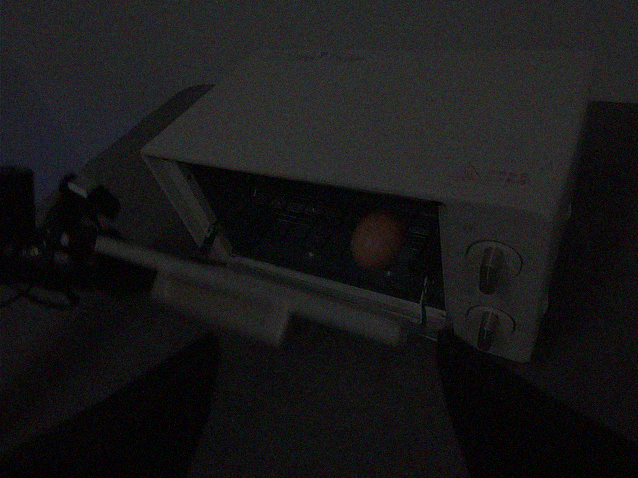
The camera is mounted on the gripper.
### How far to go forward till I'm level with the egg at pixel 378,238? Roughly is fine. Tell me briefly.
About 26 centimetres along the axis.

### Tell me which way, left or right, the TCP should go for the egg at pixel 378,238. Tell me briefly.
My answer: right.

